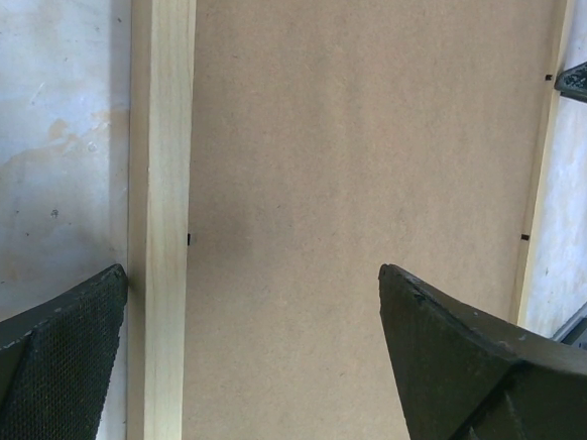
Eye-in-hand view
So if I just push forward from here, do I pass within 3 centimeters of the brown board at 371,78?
No.

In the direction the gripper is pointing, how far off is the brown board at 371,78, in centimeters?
10 centimeters.

